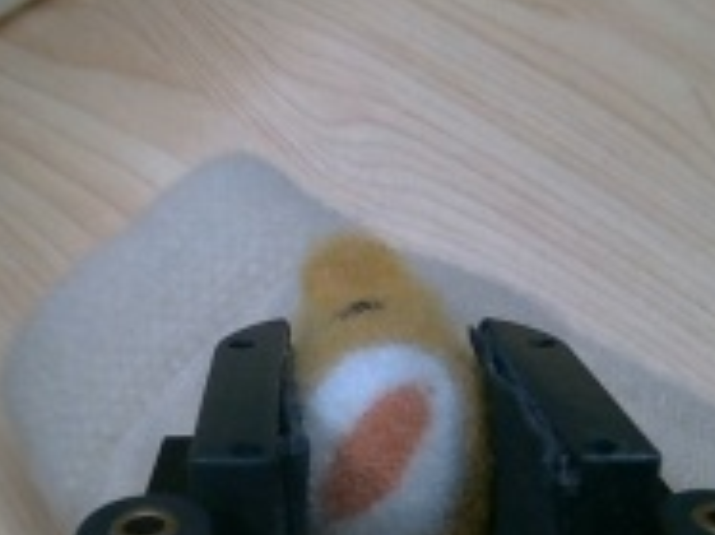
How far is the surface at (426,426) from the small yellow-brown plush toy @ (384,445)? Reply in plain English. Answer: The distance separating the surface at (426,426) and the small yellow-brown plush toy @ (384,445) is roughly 0.2 inches.
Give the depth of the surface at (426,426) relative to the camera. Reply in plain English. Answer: In this image, the depth of the surface at (426,426) is roughly 3.6 inches.
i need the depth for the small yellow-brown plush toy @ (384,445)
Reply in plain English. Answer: The small yellow-brown plush toy @ (384,445) sits 3.6 inches from the camera.
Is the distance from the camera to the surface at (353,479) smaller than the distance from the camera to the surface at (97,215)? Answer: Yep.
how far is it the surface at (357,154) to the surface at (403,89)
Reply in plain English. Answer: The distance separating the surface at (357,154) and the surface at (403,89) is roughly 1.1 inches.
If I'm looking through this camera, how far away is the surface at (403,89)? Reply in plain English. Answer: From where the picture was taken, the surface at (403,89) is about 9.5 inches away.
